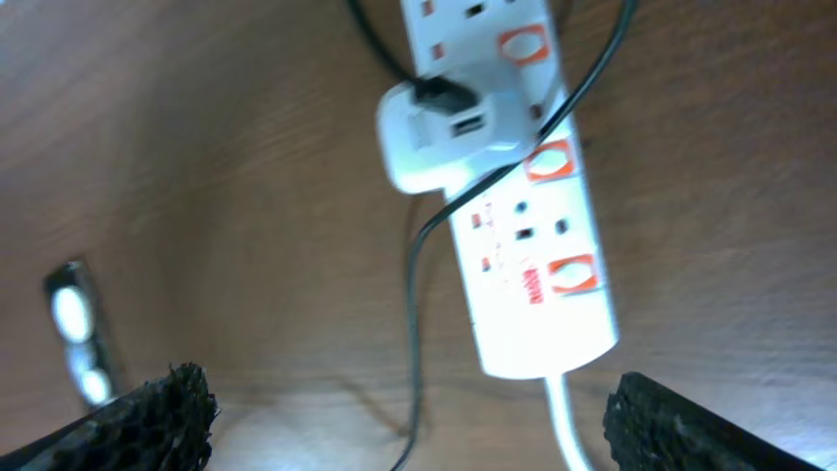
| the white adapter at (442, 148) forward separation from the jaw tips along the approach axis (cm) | 10.7 |
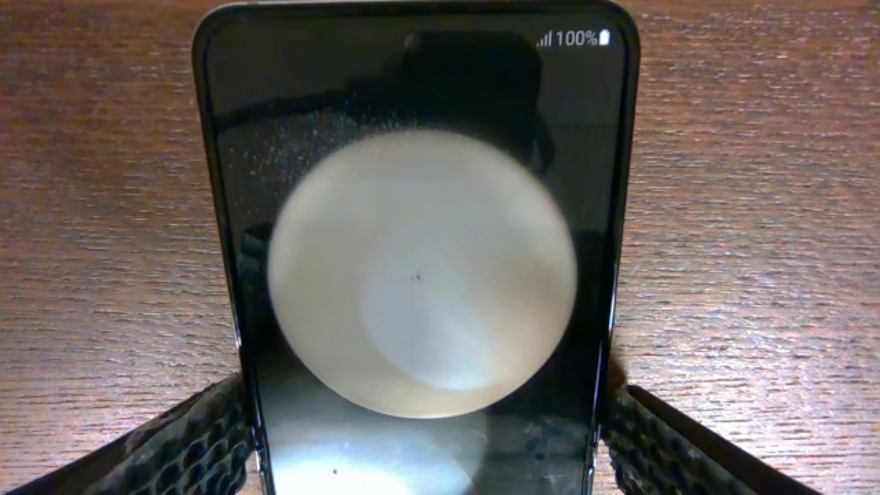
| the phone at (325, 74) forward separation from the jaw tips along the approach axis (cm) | 0.7 |
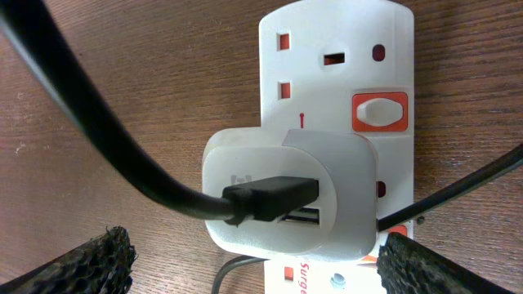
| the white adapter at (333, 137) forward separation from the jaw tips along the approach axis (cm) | 0.8 |
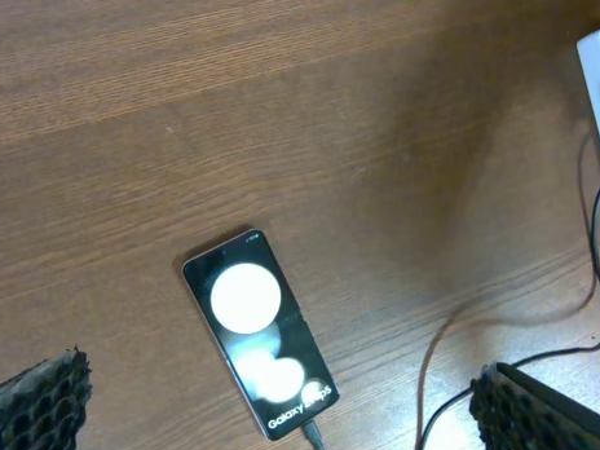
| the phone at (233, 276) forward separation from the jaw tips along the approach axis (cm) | 21.3 |
